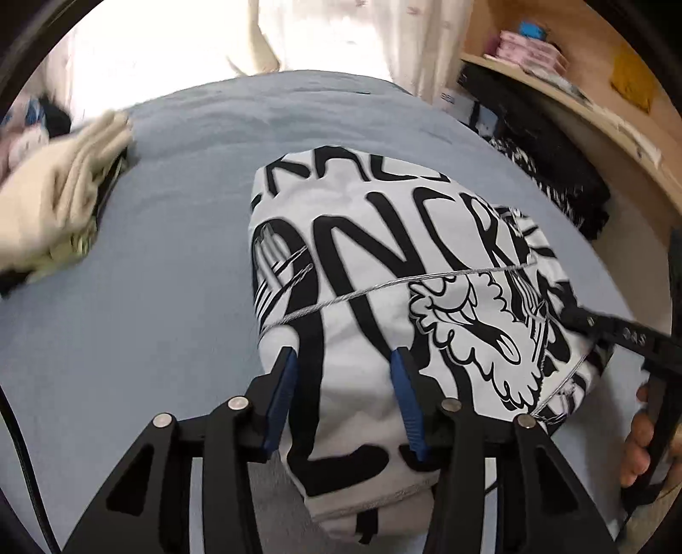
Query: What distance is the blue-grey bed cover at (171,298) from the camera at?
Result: 166 mm
